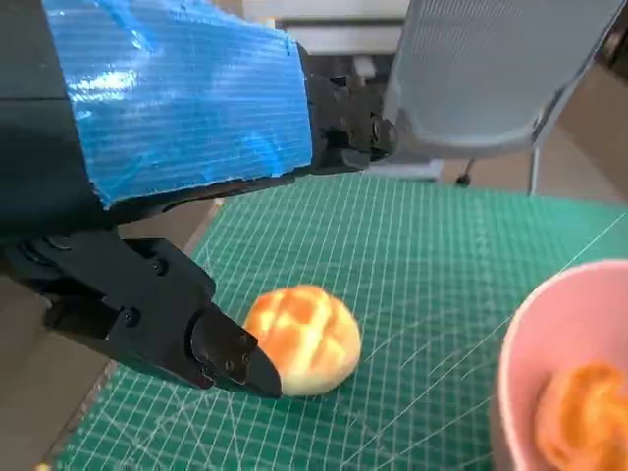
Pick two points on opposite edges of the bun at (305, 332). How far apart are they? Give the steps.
Real size: about 7.3 cm
Edge pixels: (279, 288), (336, 386)
Apparent size = sqrt((336 - 279)^2 + (386 - 288)^2) = 113 px
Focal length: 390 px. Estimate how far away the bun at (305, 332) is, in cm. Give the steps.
Depth = focal length * real size / apparent size = 390 * 7.3 / 113 = 25.2 cm
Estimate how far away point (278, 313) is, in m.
0.241
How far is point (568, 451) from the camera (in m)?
0.176
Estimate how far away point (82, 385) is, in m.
0.257
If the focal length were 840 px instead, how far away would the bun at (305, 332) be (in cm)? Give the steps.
Depth = focal length * real size / apparent size = 840 * 7.3 / 113 = 54.3 cm
